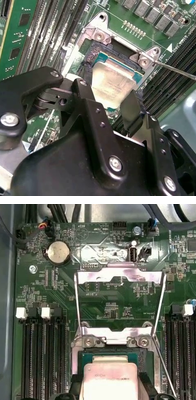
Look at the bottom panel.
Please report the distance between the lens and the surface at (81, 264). approximately 17.8 cm
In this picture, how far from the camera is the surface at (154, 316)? approximately 17.3 cm
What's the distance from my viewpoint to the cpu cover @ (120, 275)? approximately 12.9 cm
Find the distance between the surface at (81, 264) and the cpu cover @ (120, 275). approximately 6.0 cm
